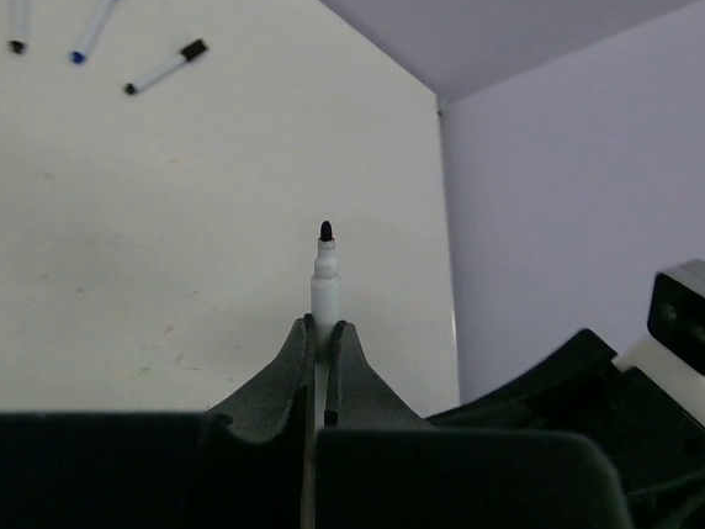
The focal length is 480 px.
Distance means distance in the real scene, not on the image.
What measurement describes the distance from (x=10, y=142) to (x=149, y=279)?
137 mm

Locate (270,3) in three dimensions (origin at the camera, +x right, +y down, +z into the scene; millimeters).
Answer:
(-97, -310, 575)

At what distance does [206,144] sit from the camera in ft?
1.53

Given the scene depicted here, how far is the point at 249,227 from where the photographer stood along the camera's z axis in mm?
494

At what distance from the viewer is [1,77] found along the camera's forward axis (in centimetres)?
34.0

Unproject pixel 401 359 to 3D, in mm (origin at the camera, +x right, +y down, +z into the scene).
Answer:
(67, 131, 665)

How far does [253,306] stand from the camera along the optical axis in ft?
1.57

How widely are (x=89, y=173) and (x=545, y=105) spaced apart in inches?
28.33

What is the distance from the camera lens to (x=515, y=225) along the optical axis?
81.7 centimetres

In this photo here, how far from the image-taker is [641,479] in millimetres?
192

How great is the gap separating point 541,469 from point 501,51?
2.853 ft

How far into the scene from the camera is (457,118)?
923mm

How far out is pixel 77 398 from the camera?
341mm

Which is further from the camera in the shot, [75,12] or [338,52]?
[338,52]

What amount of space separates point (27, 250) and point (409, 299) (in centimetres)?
49.0

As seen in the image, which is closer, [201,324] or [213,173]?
[201,324]

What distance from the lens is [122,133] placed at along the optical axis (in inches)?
15.87

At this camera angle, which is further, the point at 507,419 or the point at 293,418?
the point at 507,419

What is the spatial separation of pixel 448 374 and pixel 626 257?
1.034 feet

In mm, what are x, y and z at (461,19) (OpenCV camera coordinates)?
(162, -363, 718)

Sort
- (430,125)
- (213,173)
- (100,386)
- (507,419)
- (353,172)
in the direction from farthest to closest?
(430,125)
(353,172)
(213,173)
(100,386)
(507,419)

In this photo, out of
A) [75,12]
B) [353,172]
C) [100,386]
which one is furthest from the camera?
[353,172]

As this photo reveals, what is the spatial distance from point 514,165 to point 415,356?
1.262ft
